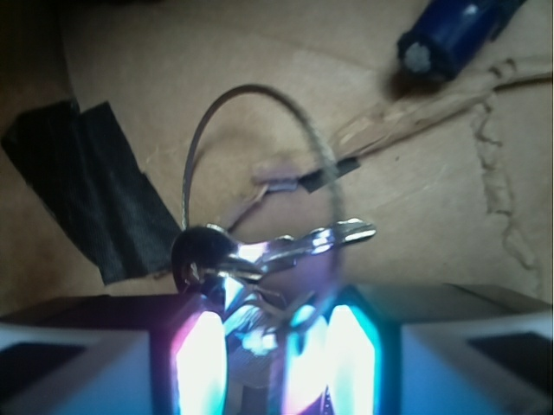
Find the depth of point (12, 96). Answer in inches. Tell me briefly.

The range from the camera to point (12, 96) is 2.6 in.

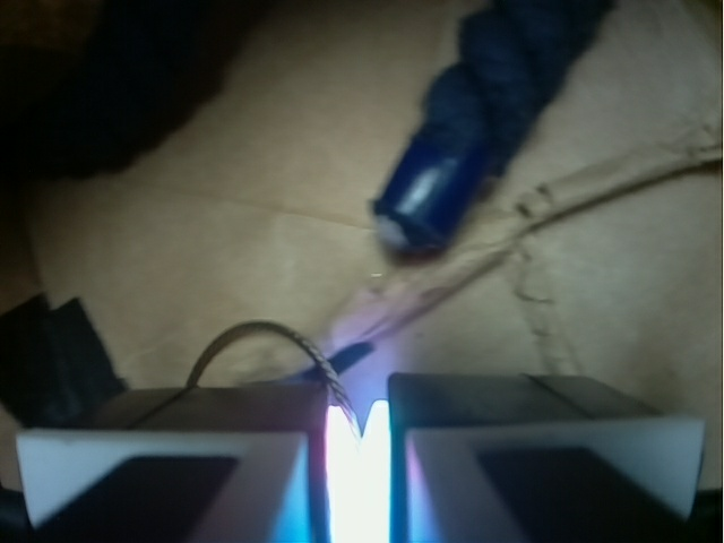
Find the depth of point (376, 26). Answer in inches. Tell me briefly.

The range from the camera to point (376, 26) is 2.8 in.

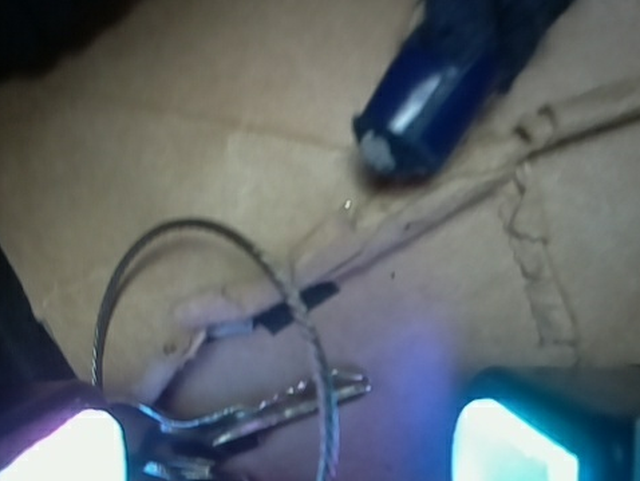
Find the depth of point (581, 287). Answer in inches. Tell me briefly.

The range from the camera to point (581, 287) is 2.6 in.

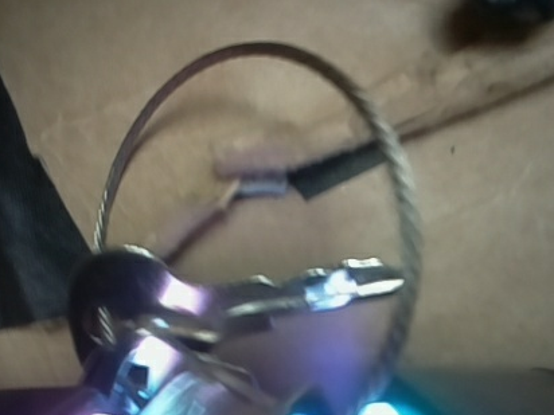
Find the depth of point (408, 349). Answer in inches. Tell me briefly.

The range from the camera to point (408, 349) is 2.5 in.

